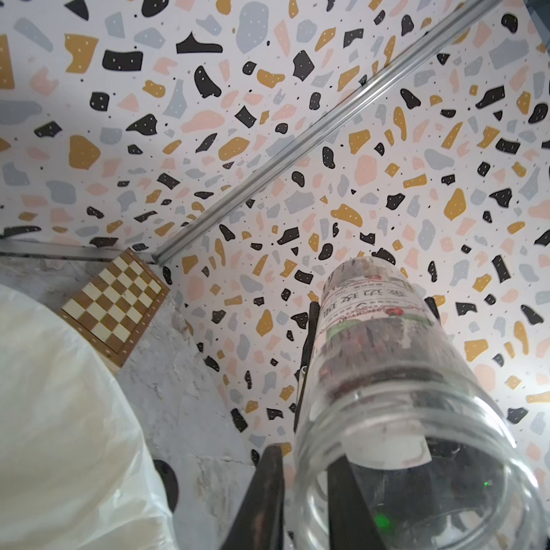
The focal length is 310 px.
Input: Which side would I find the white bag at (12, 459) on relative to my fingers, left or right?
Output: left
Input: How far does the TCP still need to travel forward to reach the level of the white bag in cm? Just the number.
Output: 5.1
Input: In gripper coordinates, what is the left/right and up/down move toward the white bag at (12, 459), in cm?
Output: left 16.6, down 7.1
